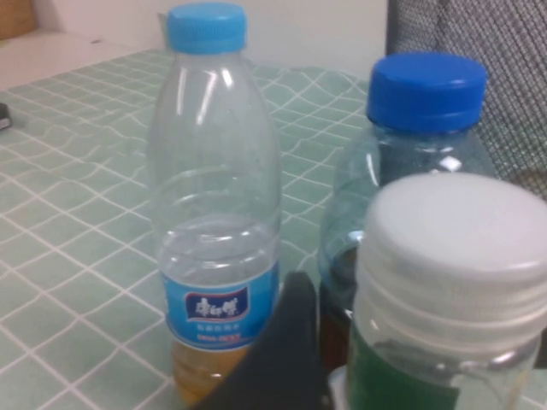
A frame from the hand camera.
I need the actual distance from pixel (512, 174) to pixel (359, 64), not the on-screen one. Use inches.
21.1 in
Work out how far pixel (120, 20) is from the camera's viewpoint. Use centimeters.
93.8 cm
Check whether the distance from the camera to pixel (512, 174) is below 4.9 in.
no
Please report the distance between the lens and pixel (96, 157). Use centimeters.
57.6 cm
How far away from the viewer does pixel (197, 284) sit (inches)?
9.4 in
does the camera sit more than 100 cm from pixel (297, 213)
no
